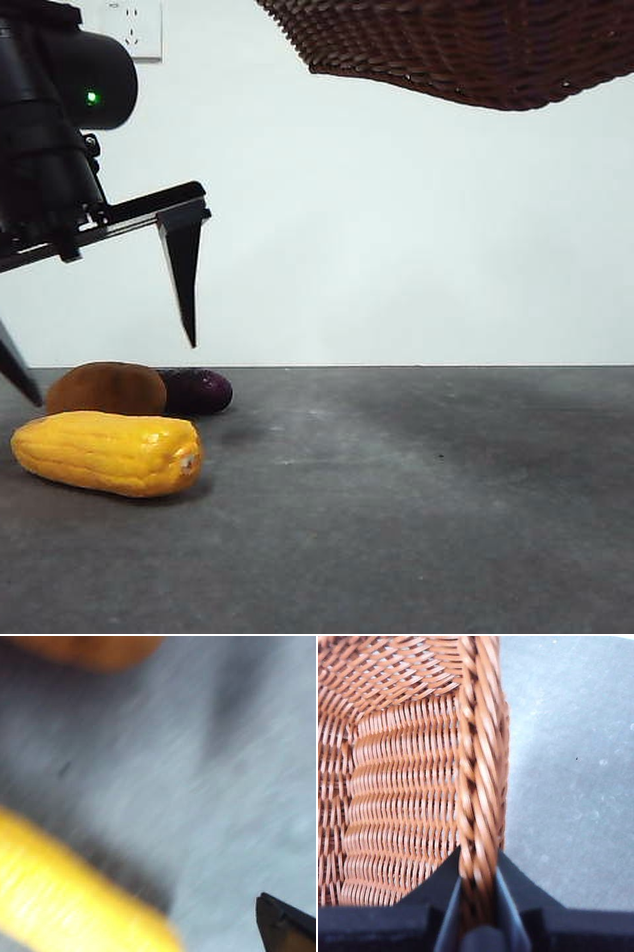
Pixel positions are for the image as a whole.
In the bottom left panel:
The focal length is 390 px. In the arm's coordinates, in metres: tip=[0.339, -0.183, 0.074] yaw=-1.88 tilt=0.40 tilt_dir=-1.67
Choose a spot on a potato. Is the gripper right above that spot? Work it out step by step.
Potato: pixel (81, 637)
Spot straight below the gripper: (92, 869)
Gap right in the picture ≈ -0.006 m
Gap up in the picture ≈ 0.087 m
Picture right, in the arm's axes = (cos(yaw), sin(yaw)) = (cos(-1.88), sin(-1.88)) = (-0.304, -0.953)
Picture up, in the arm's axes = (-sin(yaw), cos(yaw)) = (0.953, -0.304)
Move = gap right · picture right + gap up · picture up = -0.006 · (-0.304, -0.953) + 0.087 · (0.953, -0.304) = (0.085, -0.021) m
Goal = tip + move = (0.339, -0.183) + (0.085, -0.021) = (0.424, -0.204) m
Distance to move = √(0.085² + (-0.021)²) = 0.088 m
Lined up (within 0.02 m)? 0.088 ≥ 0.02, so no
